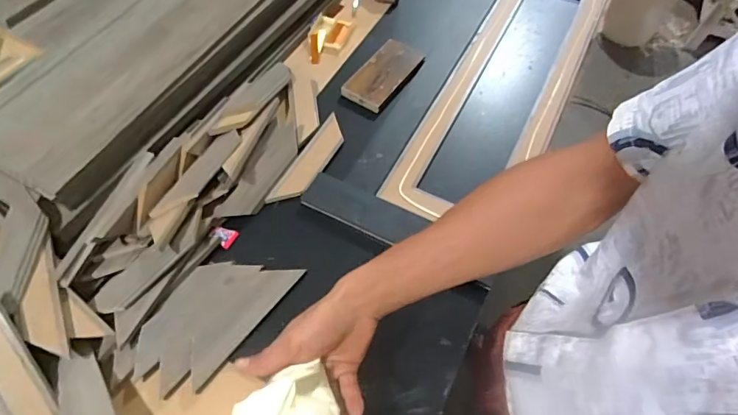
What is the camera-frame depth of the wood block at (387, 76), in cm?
79.0
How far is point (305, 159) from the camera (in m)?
0.689
